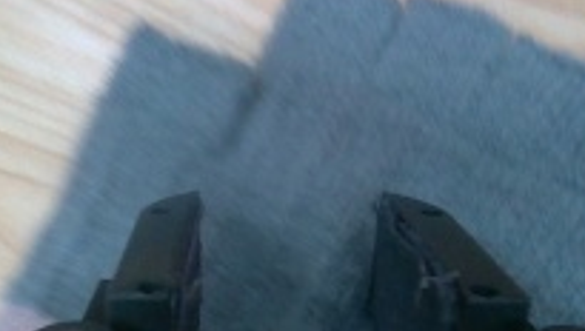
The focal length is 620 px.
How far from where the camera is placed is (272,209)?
111 millimetres

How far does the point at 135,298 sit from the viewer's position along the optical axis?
0.230 ft

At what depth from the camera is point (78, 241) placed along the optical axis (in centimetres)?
12.8

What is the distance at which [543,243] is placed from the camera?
10.8 centimetres

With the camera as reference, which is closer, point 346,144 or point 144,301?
point 144,301

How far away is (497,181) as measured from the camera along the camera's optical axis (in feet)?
0.373

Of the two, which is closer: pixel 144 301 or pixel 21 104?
pixel 144 301

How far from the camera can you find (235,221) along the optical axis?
11.2 cm

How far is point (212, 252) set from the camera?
11.0 cm

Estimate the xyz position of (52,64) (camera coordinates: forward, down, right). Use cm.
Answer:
(14.6, -2.4, -5.8)

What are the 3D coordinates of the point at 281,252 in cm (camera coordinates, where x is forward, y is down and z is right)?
(10.7, 1.5, -0.2)

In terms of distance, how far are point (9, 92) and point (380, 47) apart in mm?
86

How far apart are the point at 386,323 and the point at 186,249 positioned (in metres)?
0.033

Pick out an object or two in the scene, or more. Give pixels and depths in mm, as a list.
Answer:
- grey glove [423,178]: 114 mm

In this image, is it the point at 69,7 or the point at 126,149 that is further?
the point at 69,7

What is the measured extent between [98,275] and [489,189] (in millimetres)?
75

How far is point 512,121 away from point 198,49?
0.232ft

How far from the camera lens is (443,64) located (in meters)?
0.127
